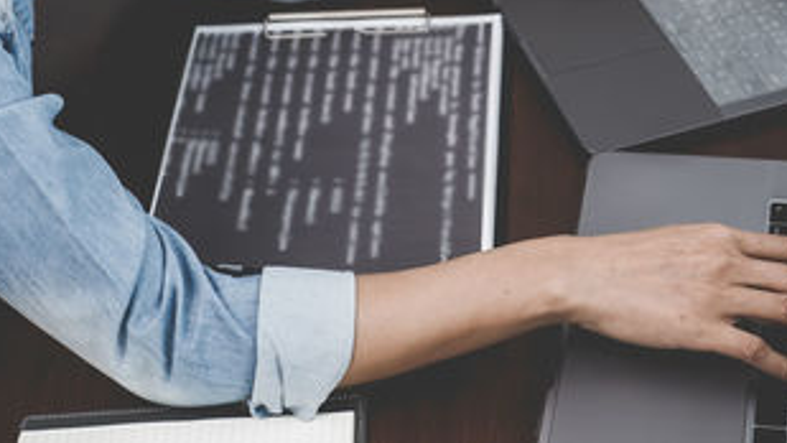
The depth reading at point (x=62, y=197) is 1.1 metres.
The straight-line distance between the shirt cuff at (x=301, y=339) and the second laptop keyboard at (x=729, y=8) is 0.4 metres.
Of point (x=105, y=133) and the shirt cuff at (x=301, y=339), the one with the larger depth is point (x=105, y=133).
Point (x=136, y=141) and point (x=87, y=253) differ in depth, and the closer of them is point (x=87, y=253).
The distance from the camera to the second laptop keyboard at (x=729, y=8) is 1.3 metres.
